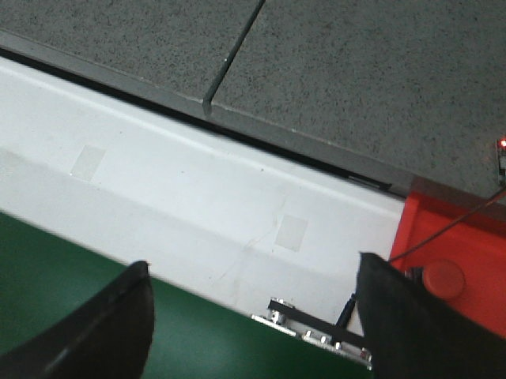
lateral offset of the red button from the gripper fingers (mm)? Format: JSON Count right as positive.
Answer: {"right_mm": 175}
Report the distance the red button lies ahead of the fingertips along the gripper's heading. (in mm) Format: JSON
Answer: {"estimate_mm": 213}
